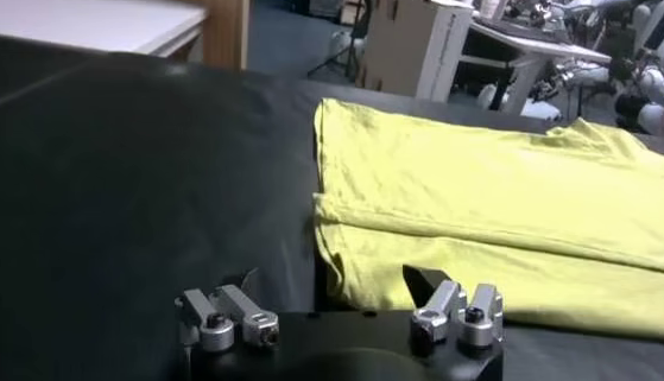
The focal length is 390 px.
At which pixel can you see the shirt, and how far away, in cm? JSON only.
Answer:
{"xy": [507, 205], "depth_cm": 37.0}

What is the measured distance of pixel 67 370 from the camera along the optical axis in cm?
16.9

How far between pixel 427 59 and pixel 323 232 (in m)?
1.033

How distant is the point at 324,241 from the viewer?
0.272 meters

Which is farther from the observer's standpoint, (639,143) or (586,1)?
(586,1)

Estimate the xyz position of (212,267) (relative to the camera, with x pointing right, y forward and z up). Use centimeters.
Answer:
(-7.4, 23.9, -4.8)

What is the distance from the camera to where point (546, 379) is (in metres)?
0.218

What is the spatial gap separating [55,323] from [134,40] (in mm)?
595

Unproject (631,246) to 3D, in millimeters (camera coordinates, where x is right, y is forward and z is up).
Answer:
(260, 347, -48)

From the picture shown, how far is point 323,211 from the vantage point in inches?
11.73

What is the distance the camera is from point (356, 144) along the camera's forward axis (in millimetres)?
418

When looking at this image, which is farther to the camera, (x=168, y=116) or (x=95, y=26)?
(x=95, y=26)

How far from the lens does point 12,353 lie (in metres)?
0.170

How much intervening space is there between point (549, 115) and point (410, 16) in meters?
1.956

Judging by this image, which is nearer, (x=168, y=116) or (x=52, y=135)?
(x=52, y=135)

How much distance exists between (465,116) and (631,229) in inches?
10.23

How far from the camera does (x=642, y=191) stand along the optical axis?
0.449 meters

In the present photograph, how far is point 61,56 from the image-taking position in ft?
1.647
